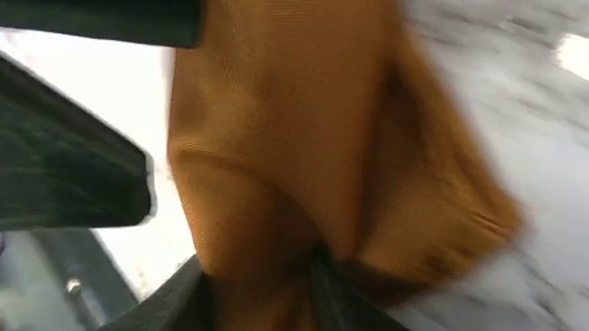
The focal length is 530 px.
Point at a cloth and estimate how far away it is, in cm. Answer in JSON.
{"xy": [319, 132], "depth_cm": 11.2}
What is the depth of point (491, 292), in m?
0.113
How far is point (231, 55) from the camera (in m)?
0.106
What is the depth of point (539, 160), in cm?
9.6
